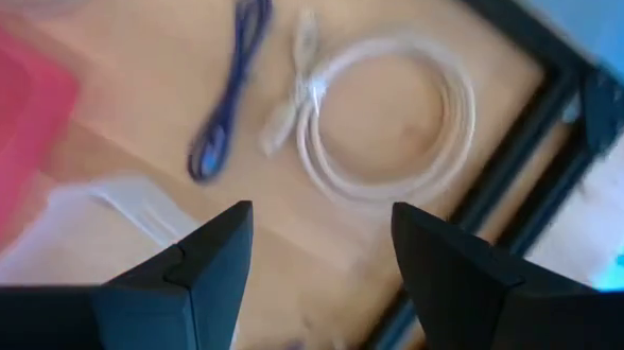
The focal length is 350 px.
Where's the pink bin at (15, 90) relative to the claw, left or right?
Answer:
Left
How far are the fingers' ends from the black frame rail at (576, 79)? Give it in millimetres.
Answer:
About 295 millimetres
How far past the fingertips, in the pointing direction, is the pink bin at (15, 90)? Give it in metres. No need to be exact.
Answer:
About 0.15 metres
